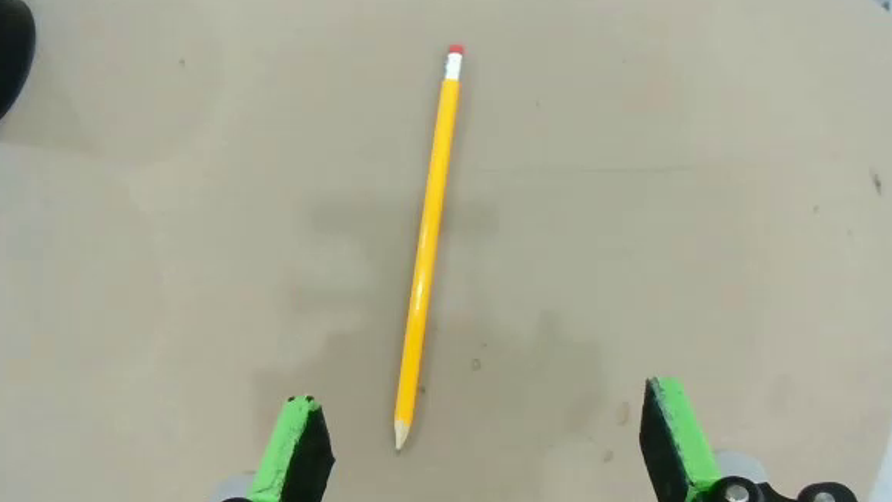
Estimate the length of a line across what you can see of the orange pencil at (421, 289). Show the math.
Physical size ≈ 18.2 cm
Endpoints: (399, 450), (455, 46)
Apparent size = √((455 - 399)² + (450 - 46)²) = 408 px
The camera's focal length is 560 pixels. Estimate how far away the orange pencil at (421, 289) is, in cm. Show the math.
Depth = focal length · physical size / apparent size = 560 · 18.2 / 408 = 25.0 cm
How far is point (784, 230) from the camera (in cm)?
27.7
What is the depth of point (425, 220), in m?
0.24
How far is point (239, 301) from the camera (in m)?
0.23
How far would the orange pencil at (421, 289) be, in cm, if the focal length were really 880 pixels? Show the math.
Depth = focal length · physical size / apparent size = 880 · 18.2 / 408 = 39.3 cm
